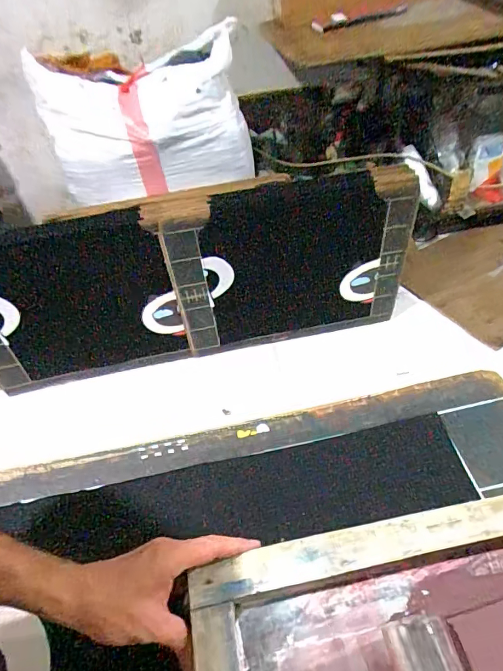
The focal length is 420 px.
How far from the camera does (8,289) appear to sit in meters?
1.379

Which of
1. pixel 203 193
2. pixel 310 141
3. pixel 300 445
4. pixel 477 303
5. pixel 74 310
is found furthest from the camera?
pixel 310 141

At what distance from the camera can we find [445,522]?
406 mm

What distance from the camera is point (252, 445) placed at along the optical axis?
537 mm

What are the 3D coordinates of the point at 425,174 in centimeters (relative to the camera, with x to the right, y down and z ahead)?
(62.6, -58.1, 152.3)

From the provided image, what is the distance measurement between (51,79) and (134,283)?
0.644 m

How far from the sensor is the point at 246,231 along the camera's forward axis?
1370 mm

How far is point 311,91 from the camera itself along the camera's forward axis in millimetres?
1594

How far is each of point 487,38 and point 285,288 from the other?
101.3 cm

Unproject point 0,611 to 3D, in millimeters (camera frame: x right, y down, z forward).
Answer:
(-255, 280, 430)

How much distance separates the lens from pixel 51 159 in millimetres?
1771

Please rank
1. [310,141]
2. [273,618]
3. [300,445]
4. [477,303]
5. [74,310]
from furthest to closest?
[310,141], [477,303], [74,310], [300,445], [273,618]

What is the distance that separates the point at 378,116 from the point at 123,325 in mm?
1257

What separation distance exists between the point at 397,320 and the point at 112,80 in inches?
53.35

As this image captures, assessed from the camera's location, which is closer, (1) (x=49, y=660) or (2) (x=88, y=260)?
(1) (x=49, y=660)

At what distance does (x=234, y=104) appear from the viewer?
4.066ft

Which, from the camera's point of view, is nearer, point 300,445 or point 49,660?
point 49,660

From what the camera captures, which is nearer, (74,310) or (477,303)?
(74,310)

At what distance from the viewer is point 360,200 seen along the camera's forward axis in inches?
53.15

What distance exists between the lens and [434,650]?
1.076 feet

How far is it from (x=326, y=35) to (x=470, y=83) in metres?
0.575

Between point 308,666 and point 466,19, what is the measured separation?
1647 mm

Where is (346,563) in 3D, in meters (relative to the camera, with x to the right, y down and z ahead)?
(0.086, 0.209, 0.387)
